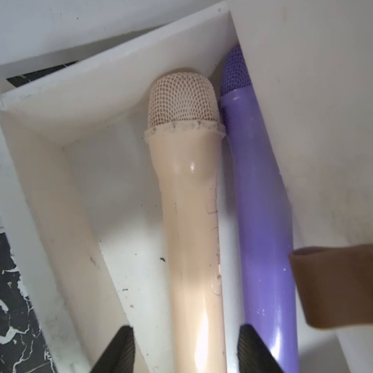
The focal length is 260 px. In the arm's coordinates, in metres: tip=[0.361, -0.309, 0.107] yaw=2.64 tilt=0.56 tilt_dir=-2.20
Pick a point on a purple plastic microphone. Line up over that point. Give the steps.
Purple plastic microphone: at (261, 208)
Where the gripper would land: (181, 295)
Error right in the picture: about 0.046 m
Error up in the picture: about 0.047 m
Picture right, in the arm's axes = (cos(yaw), sin(yaw)) = (cos(2.64), sin(2.64)) = (-0.877, 0.481)
Picture up, in the arm's axes = (-sin(yaw), cos(yaw)) = (-0.481, -0.877)
Move = error right * picture right + error up * picture up = 0.046 * (-0.877, 0.481) + 0.047 * (-0.481, -0.877) = (-0.063, -0.019) m
Target = tip + move = (0.361, -0.309) + (-0.063, -0.019) = (0.298, -0.328) m
Length of the move = sqrt((-0.063)^2 + (-0.019)^2) = 0.066 m
Lined up to begin with (within 0.02 m)? 0.066 >= 0.02, so no
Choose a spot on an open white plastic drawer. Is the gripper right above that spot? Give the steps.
Open white plastic drawer: at (16, 192)
Where the gripper would land: (181, 295)
Error right in the picture: about -0.077 m
Error up in the picture: about 0.053 m
Picture right, in the arm's axes = (cos(yaw), sin(yaw)) = (cos(2.64), sin(2.64)) = (-0.877, 0.481)
Picture up, in the arm's axes = (-sin(yaw), cos(yaw)) = (-0.481, -0.877)
Move = error right * picture right + error up * picture up = -0.077 * (-0.877, 0.481) + 0.053 * (-0.481, -0.877) = (0.042, -0.084) m
Target = tip + move = (0.361, -0.309) + (0.042, -0.084) = (0.403, -0.393) m
Length of the move = sqrt(0.042^2 + (-0.084)^2) = 0.094 m
Lined up (within 0.02 m)? 0.094 >= 0.02, so no
